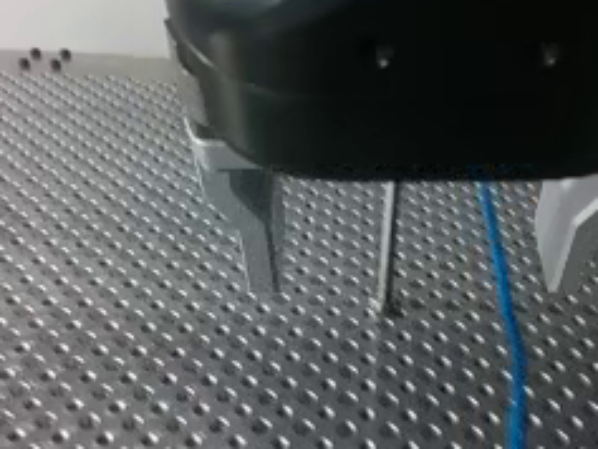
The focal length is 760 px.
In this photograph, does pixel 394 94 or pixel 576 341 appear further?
pixel 576 341

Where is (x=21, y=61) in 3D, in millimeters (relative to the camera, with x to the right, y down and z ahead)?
(-263, -154, 758)

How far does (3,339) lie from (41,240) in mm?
96

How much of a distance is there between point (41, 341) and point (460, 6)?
38.0 centimetres

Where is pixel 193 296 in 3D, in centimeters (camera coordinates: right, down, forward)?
(-6.1, 4.2, 44.7)

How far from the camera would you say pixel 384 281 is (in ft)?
1.402

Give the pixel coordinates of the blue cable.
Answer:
[513,339]

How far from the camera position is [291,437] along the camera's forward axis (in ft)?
1.162

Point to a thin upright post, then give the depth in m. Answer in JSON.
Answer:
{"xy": [387, 250], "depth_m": 0.417}

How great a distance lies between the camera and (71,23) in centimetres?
124.7

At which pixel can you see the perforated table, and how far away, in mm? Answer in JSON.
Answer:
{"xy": [64, 364], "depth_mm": 399}

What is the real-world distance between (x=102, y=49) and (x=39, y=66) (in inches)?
20.71

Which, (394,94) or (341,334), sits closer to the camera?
(394,94)

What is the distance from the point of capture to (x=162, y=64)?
2.542 feet

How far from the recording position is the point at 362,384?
1.262 feet

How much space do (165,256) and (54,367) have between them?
109 millimetres

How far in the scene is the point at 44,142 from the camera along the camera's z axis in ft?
2.035

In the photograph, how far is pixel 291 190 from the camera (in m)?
0.556

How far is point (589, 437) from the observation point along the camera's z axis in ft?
1.149

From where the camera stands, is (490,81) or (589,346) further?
(589,346)
